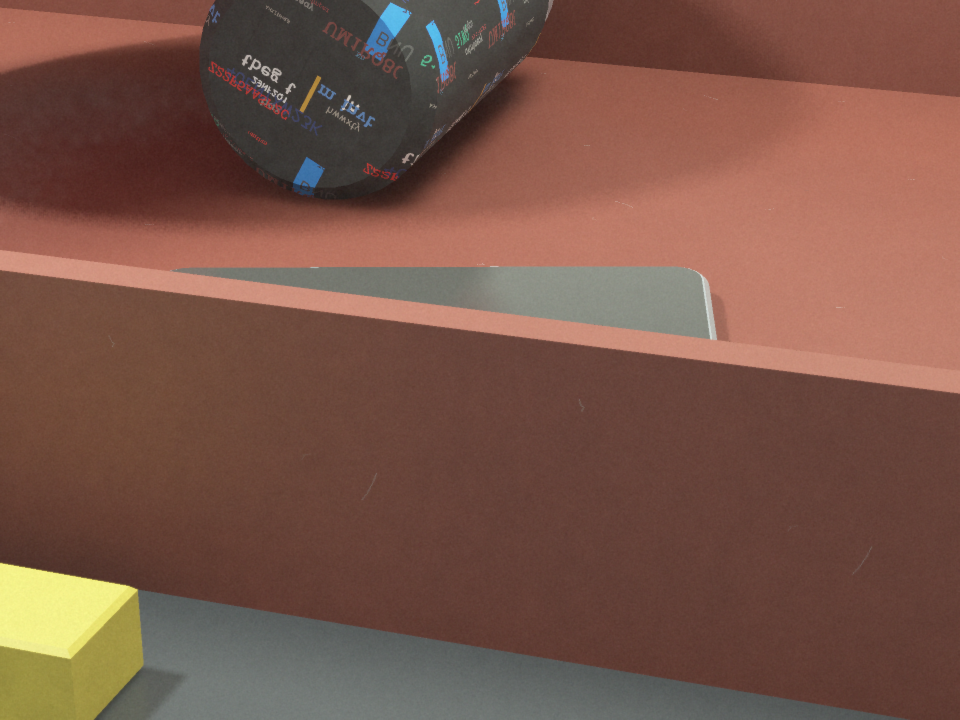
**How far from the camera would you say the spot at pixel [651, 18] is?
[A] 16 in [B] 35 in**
[B] 35 in

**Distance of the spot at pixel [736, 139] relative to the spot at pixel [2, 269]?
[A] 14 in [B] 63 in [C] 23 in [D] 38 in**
[A] 14 in

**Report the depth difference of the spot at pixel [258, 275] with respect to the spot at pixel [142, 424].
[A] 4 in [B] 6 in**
[B] 6 in

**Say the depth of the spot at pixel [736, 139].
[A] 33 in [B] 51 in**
[A] 33 in

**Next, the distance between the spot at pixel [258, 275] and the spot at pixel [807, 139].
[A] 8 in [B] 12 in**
[A] 8 in

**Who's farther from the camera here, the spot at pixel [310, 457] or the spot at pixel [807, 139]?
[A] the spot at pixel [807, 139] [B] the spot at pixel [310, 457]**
[A] the spot at pixel [807, 139]

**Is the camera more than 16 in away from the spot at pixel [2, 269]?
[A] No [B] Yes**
[B] Yes

